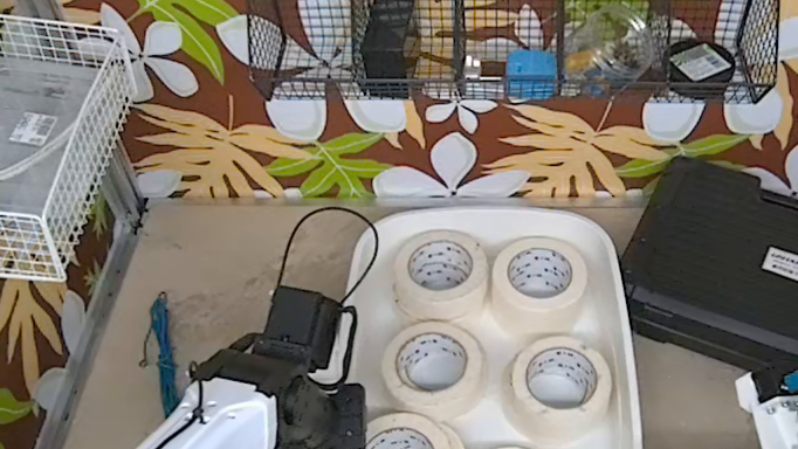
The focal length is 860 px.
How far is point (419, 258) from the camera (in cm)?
109.0
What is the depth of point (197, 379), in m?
0.636
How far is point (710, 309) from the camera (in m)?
1.021
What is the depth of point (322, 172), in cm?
125.2
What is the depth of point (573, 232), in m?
1.095
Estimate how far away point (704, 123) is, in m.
1.174
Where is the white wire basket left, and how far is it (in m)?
(11, 137), 0.796 m
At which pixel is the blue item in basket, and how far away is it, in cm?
(532, 74), 96.9 cm
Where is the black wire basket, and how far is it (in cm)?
(375, 21), 101.5 cm
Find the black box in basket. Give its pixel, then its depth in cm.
(389, 22), 101.8 cm
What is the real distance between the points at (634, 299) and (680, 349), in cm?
9.2
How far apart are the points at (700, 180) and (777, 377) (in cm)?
50.7
